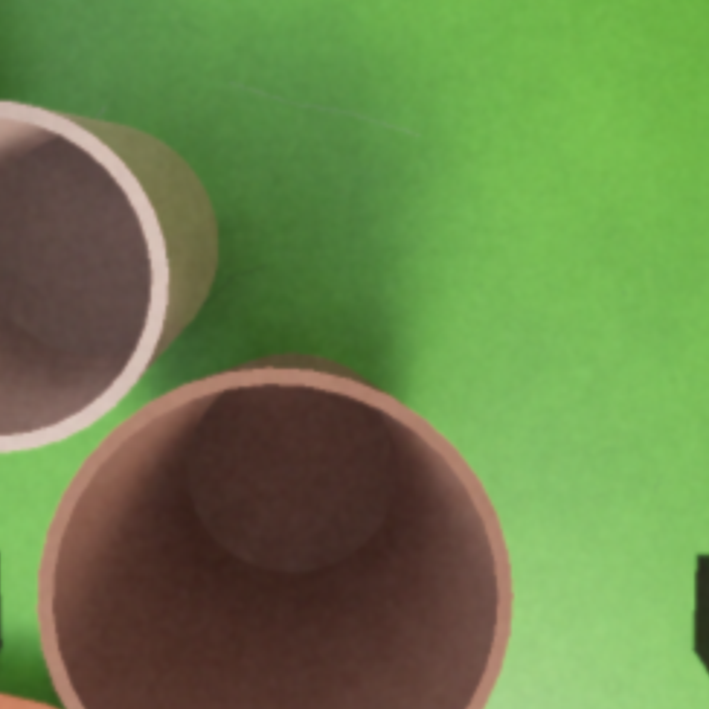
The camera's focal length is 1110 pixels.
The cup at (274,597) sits 30.2 cm from the camera.
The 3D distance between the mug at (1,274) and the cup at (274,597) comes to 11.4 cm.
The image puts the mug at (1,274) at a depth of 30.0 cm.
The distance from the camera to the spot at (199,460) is 30.9 cm.
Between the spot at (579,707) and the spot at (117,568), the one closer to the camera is the spot at (117,568).
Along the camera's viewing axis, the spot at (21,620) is 32.0 cm out.
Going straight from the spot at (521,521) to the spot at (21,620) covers 14.4 cm.
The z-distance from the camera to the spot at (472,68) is 29.7 cm.
